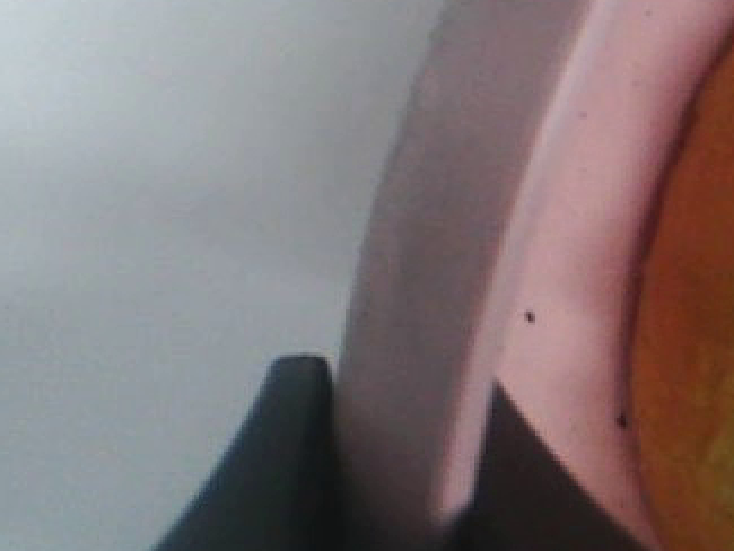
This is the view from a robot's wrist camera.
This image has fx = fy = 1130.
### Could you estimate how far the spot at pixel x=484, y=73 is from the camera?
The camera is separated from the spot at pixel x=484, y=73 by 0.085 m.

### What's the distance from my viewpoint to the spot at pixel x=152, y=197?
In this image, the depth of the spot at pixel x=152, y=197 is roughly 0.226 m.

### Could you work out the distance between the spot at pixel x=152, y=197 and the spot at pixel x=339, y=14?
The distance from the spot at pixel x=152, y=197 to the spot at pixel x=339, y=14 is 0.055 m.

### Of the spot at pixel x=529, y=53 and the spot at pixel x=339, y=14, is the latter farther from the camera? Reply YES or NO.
YES

